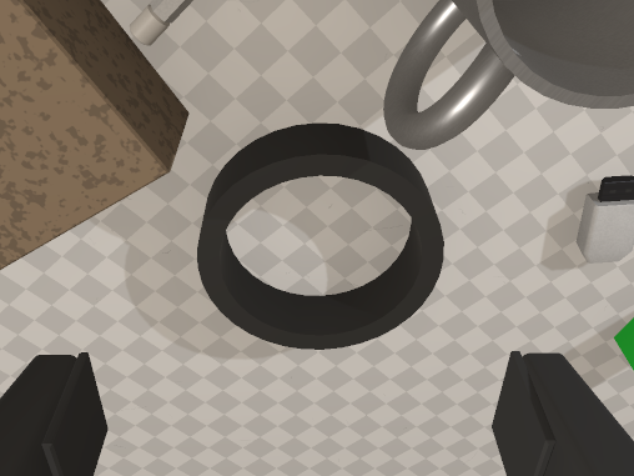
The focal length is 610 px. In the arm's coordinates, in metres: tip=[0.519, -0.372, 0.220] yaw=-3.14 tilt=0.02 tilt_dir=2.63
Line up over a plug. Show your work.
Plug: pixel (610, 220)
Spot straight below the gripper: (295, 61)
Gap right in the image ≈ 0.124 m
Gap up in the image ≈ -0.061 m
Image right, in the arm's axes = (cos(yaw), sin(yaw)) = (cos(-3.14), sin(-3.14)) = (-1.000, -0.002)
Image up, in the arm's axes = (-sin(yaw), cos(yaw)) = (0.002, -1.000)
Move = gap right × image right + gap up × image up = 0.124 × (-1.000, -0.002) + (-0.061) × (0.002, -1.000) = (-0.124, 0.061) m
Goal = tip + move = (0.519, -0.372) + (-0.124, 0.061) = (0.395, -0.311) m
Distance to move = √((-0.124)² + 0.061²) = 0.138 m
Lined up before moving (within 0.02 m)? 0.138 ≥ 0.02, so no
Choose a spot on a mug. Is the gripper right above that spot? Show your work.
Mug: pixel (559, 5)
Spot straight below the gripper: (295, 61)
Gap right in the image ≈ 0.080 m
Gap up in the image ≈ 0.024 m
Image right, in the arm's axes = (cos(yaw), sin(yaw)) = (cos(-3.14), sin(-3.14)) = (-1.000, -0.002)
Image up, in the arm's axes = (-sin(yaw), cos(yaw)) = (0.002, -1.000)
Move = gap right × image right + gap up × image up = 0.080 × (-1.000, -0.002) + 0.024 × (0.002, -1.000) = (-0.080, -0.024) m
Goal = tip + move = (0.519, -0.372) + (-0.080, -0.024) = (0.439, -0.396) m
Distance to move = √((-0.080)² + (-0.024)²) = 0.084 m
Lined up (within 0.02 m)? 0.084 ≥ 0.02, so no
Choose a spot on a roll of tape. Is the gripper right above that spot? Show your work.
Roll of tape: pixel (325, 311)
Spot straight below the gripper: (295, 61)
Gap right in the image ≈ 0.012 m
Gap up in the image ≈ -0.108 m
Image right, in the arm's axes = (cos(yaw), sin(yaw)) = (cos(-3.14), sin(-3.14)) = (-1.000, -0.002)
Image up, in the arm's axes = (-sin(yaw), cos(yaw)) = (0.002, -1.000)
Move = gap right × image right + gap up × image up = 0.012 × (-1.000, -0.002) + (-0.108) × (0.002, -1.000) = (-0.012, 0.108) m
Goal = tip + move = (0.519, -0.372) + (-0.012, 0.108) = (0.507, -0.264) m
Distance to move = √((-0.012)² + 0.108²) = 0.109 m
Lined up (within 0.02 m)? 0.109 ≥ 0.02, so no
